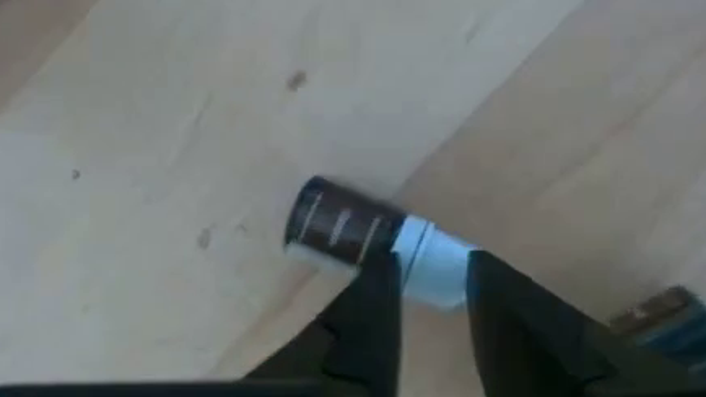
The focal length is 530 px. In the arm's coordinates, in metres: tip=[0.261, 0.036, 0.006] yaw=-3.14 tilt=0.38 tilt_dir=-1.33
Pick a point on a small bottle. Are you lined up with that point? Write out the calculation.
Small bottle: at (345, 226)
Going straight down, the gripper lands at: (428, 268)
Gap right in the picture ≈ -0.019 m
Gap up in the picture ≈ 0.008 m
Picture right, in the arm's axes = (cos(yaw), sin(yaw)) = (cos(-3.14), sin(-3.14)) = (-1.000, -0.002)
Picture up, in the arm's axes = (-sin(yaw), cos(yaw)) = (0.002, -1.000)
Move = gap right · picture right + gap up · picture up = -0.019 · (-1.000, -0.002) + 0.008 · (0.002, -1.000) = (0.019, -0.008) m
New position = tip + move = (0.261, 0.036) + (0.019, -0.008) = (0.280, 0.028) m
Distance to move = √(0.019² + (-0.008)²) = 0.021 m
Lined up (within 0.02 m)? 0.021 ≥ 0.02, so no
